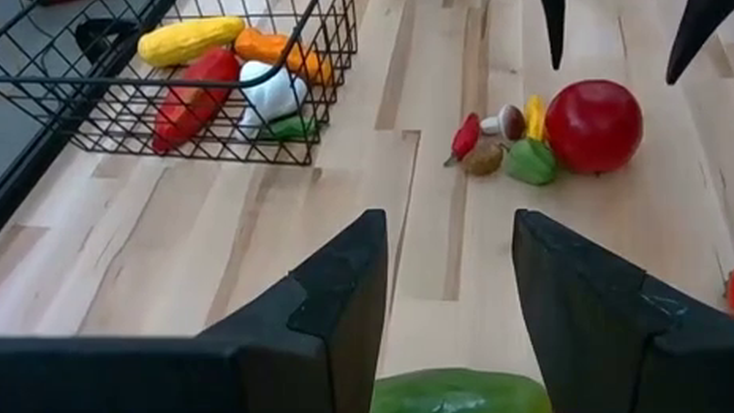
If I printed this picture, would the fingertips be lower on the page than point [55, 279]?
No.

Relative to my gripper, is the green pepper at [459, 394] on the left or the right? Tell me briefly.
Hmm, right.

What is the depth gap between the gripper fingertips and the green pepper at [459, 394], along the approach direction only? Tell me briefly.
Roughly 11cm.

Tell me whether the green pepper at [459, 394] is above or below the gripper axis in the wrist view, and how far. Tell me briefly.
Should be 16cm down.

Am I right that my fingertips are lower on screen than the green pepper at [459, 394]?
No.

